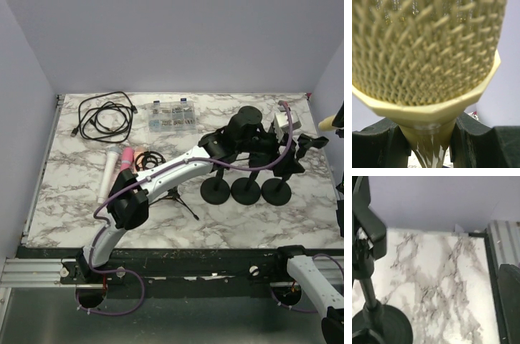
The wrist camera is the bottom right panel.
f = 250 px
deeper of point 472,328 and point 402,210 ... point 402,210
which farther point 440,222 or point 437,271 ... point 440,222
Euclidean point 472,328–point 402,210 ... 0.284 m
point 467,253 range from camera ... 0.541 m
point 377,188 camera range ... 0.488 m
